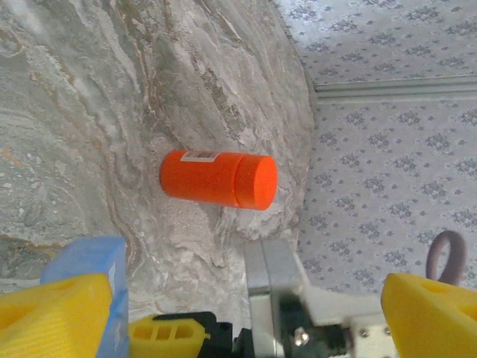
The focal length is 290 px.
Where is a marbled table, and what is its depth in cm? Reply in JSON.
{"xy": [74, 112], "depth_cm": 21.7}
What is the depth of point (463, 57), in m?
0.595
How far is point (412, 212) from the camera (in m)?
0.691
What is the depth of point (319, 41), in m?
0.614
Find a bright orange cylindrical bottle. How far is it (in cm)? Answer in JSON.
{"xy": [218, 179], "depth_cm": 26.5}
